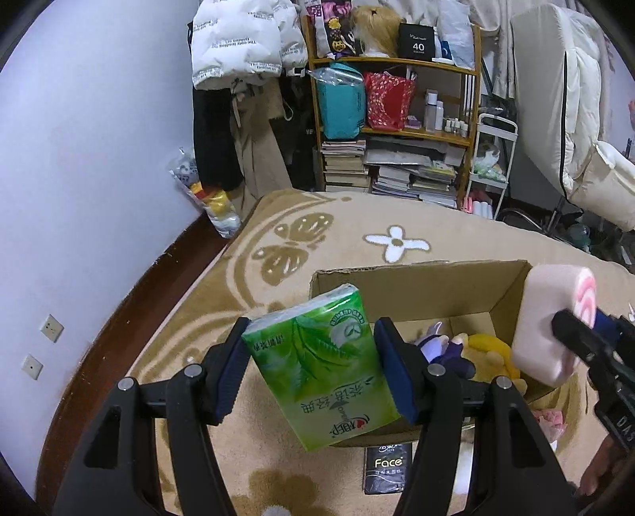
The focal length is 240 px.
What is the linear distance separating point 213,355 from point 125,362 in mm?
1112

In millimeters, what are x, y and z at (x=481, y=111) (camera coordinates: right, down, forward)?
(691, -610, 694)

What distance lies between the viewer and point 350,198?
0.532 metres

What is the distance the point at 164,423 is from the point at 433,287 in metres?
0.367

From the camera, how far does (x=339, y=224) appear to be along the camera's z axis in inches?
18.08

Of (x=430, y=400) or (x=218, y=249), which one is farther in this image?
(x=218, y=249)

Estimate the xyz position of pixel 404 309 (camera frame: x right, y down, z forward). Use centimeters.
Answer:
(10.3, 5.7, 26.3)

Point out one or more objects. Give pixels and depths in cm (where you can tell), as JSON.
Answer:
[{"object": "beige patterned rug", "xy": [349, 242], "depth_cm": 41.2}, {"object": "bookshelf", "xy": [404, 133], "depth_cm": 89.0}, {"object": "green tissue pack", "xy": [322, 369], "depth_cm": 9.4}, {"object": "purple plush", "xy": [441, 349], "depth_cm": 19.5}, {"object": "yellow plush", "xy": [492, 353]}, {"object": "open cardboard box", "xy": [417, 294], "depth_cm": 24.1}]

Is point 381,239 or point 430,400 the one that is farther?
point 381,239

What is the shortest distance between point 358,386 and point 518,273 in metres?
0.247

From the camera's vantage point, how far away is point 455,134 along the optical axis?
2.839 feet

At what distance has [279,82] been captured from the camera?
886mm

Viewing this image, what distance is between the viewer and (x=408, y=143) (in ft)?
3.141

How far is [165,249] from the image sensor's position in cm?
104.7

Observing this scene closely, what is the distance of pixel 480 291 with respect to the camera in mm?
236

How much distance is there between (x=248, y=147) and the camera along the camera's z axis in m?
0.961

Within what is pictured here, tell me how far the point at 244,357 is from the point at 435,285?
0.206m

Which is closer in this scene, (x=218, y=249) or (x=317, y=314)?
(x=317, y=314)
